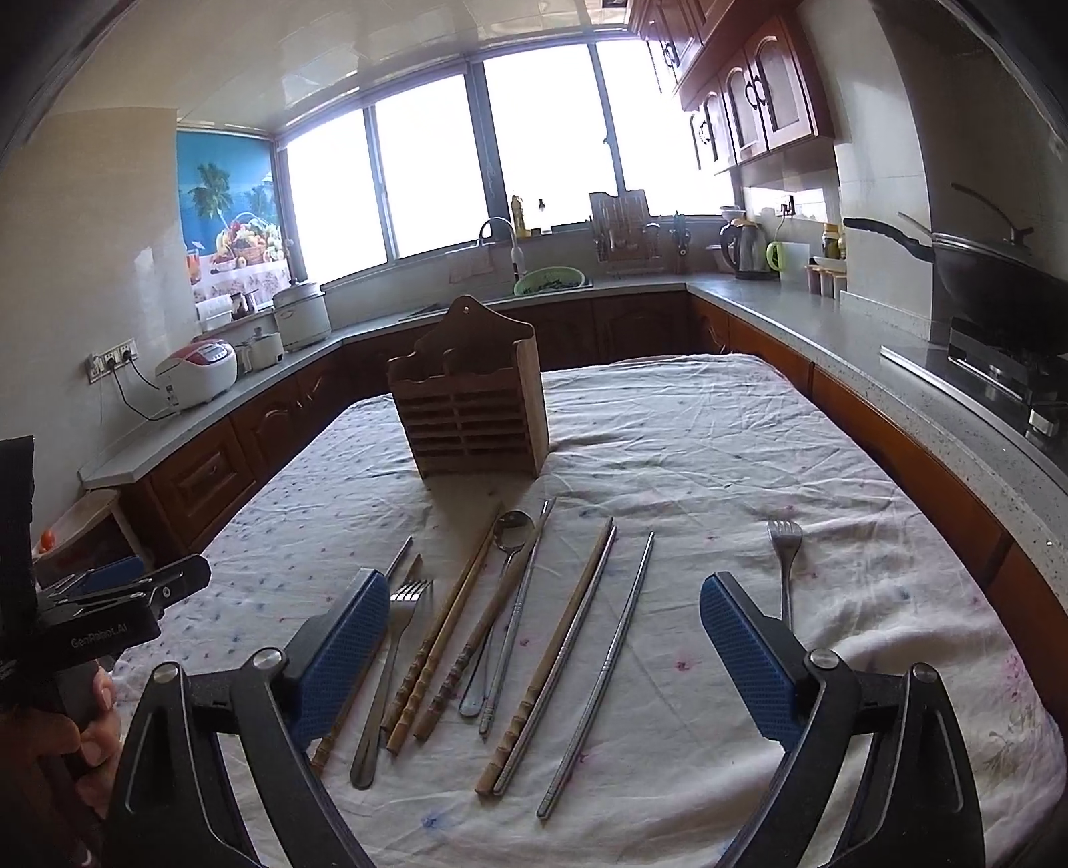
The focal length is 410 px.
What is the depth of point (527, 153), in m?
1.747
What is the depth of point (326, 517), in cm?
40.8
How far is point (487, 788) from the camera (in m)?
0.153
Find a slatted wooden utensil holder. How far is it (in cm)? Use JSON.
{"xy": [474, 421], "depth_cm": 40.5}
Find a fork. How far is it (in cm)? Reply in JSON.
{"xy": [404, 601], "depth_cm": 28.1}
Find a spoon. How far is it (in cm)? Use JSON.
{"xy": [512, 528], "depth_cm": 32.5}
